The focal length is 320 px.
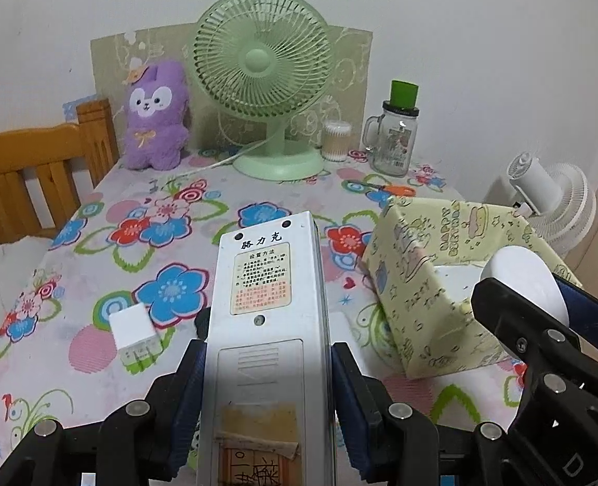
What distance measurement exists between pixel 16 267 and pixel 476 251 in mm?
719

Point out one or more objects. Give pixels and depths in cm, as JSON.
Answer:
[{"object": "white remote", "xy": [269, 370], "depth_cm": 9.7}]

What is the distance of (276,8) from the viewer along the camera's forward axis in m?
0.354

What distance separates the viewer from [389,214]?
300 millimetres

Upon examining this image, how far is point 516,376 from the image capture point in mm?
258

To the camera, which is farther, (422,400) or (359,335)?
(359,335)

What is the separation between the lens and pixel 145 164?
1.837 ft

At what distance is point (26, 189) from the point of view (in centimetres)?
60.9

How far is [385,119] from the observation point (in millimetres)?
561

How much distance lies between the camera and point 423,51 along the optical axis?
59.2 centimetres

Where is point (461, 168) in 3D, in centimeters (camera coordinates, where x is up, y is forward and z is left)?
(20.9, 78.4, -45.0)

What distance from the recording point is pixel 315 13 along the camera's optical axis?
1.185 feet

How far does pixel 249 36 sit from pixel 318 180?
0.274m

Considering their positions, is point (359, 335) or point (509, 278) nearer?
point (509, 278)

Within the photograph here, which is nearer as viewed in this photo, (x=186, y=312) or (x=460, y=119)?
(x=186, y=312)

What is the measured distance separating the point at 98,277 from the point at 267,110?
13.32 inches

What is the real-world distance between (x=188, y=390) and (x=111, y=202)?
481mm

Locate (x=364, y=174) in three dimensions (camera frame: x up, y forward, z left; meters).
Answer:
(0.131, 0.597, -0.127)
